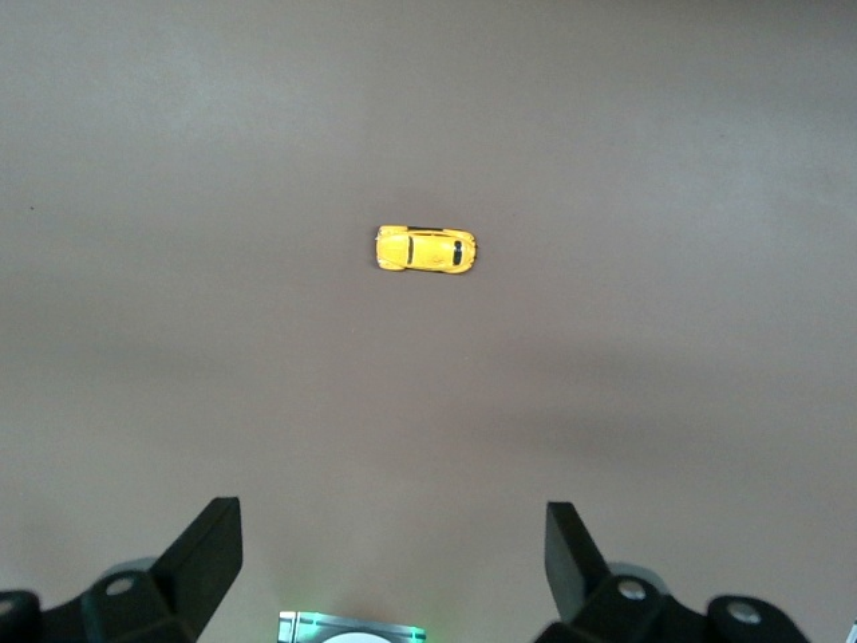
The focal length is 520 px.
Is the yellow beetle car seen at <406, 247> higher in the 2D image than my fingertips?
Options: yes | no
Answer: yes
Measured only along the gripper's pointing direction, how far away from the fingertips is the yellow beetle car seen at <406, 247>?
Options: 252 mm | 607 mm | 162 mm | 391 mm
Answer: 391 mm
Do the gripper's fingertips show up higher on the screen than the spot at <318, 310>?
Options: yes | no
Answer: no
